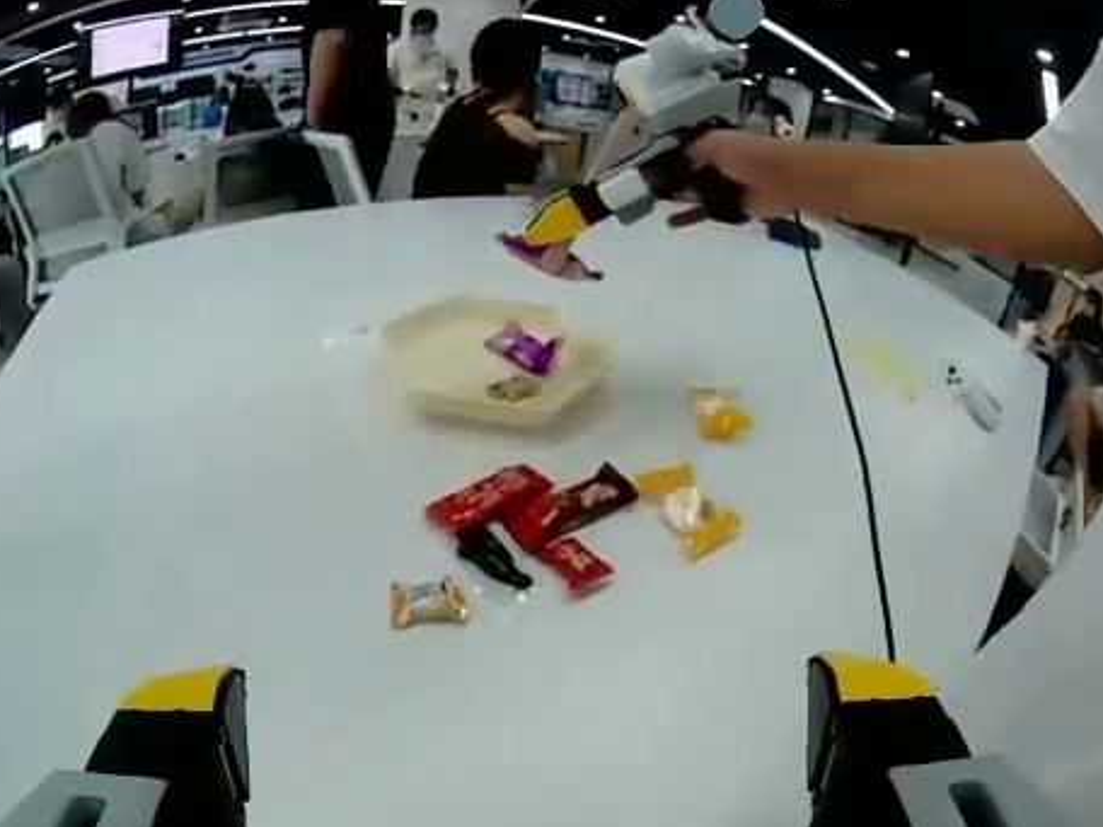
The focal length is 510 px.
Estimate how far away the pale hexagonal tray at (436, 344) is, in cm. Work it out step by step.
Real span ≈ 20.6 cm
Edges: (386, 345), (606, 377)
Span in pixels = sqrt((606 - 386)^2 + (377 - 345)^2) = 222 px
Distance = focal length * real span / span in pixels = 510 * 20.6 / 222 = 47.3 cm
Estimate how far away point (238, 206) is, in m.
1.474
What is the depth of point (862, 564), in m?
0.320
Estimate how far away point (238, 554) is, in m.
0.282
